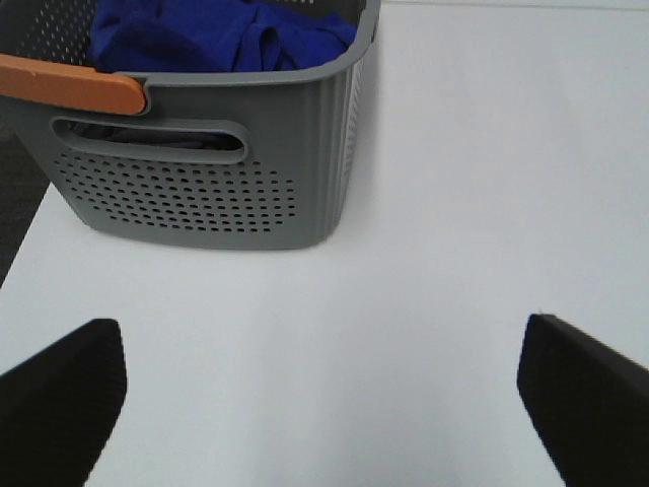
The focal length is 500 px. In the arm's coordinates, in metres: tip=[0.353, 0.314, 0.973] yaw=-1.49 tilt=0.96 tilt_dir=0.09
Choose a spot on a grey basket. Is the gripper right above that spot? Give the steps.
Grey basket: pixel (203, 193)
Where the gripper would land: (317, 485)
Offset right in the image ≈ -0.082 m
Offset up in the image ≈ 0.173 m
Image right, in the arm's axes = (cos(yaw), sin(yaw)) = (cos(-1.49), sin(-1.49)) = (0.081, -0.997)
Image up, in the arm's axes = (-sin(yaw), cos(yaw)) = (0.997, 0.081)
Move = offset right × image right + offset up × image up = -0.082 × (0.081, -0.997) + 0.173 × (0.997, 0.081) = (0.166, 0.096) m
Target = tip + move = (0.353, 0.314) + (0.166, 0.096) = (0.519, 0.410) m
Distance to move = √(0.166² + 0.096²) = 0.192 m
Lined up (within 0.02 m)? 0.192 ≥ 0.02, so no
